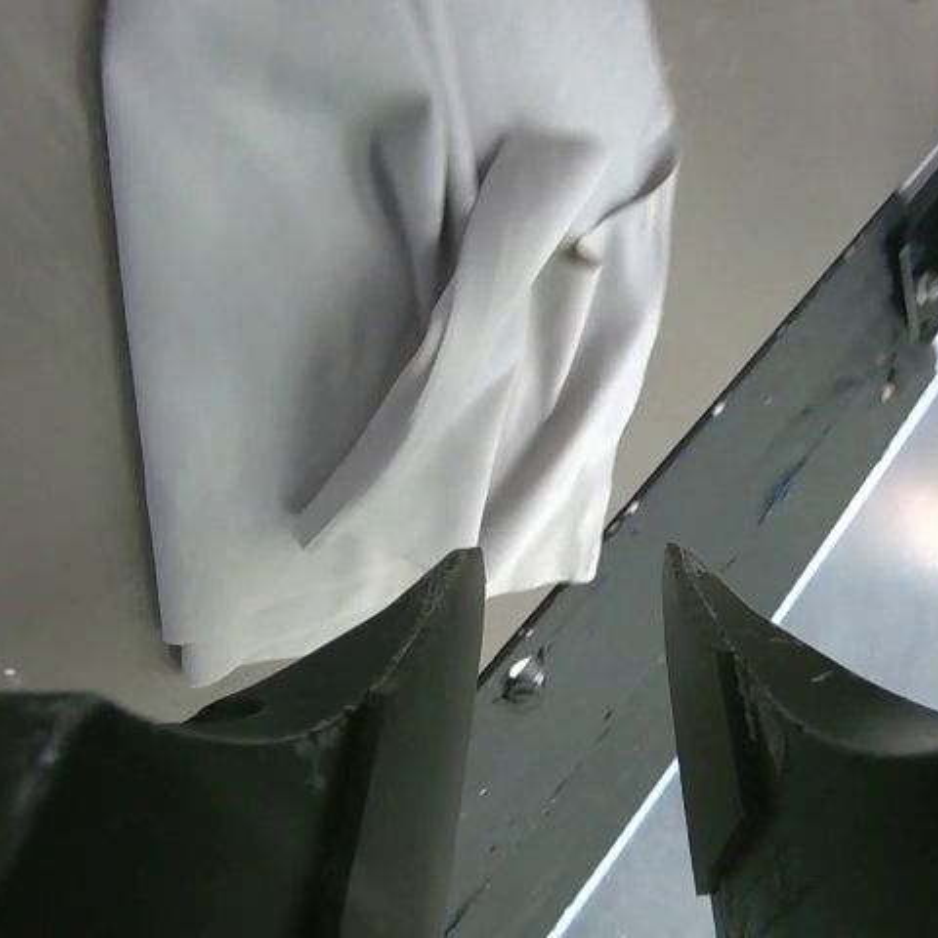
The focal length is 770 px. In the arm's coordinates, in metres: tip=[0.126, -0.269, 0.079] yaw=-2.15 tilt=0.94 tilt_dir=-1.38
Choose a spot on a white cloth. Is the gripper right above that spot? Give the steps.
White cloth: pixel (395, 206)
Going straight down, the gripper lands at: (397, 497)
Gap right in the image ≈ 0.004 m
Gap up in the image ≈ 0.071 m
Image right, in the arm's axes = (cos(yaw), sin(yaw)) = (cos(-2.15), sin(-2.15)) = (-0.547, -0.837)
Image up, in the arm's axes = (-sin(yaw), cos(yaw)) = (0.837, -0.547)
Move = gap right × image right + gap up × image up = 0.004 × (-0.547, -0.837) + 0.071 × (0.837, -0.547) = (0.057, -0.042) m
New position = tip + move = (0.126, -0.269) + (0.057, -0.042) = (0.183, -0.311) m
Length of the move = √(0.057² + (-0.042)²) = 0.071 m
Lined up (within 0.02 m)? 0.071 ≥ 0.02, so no
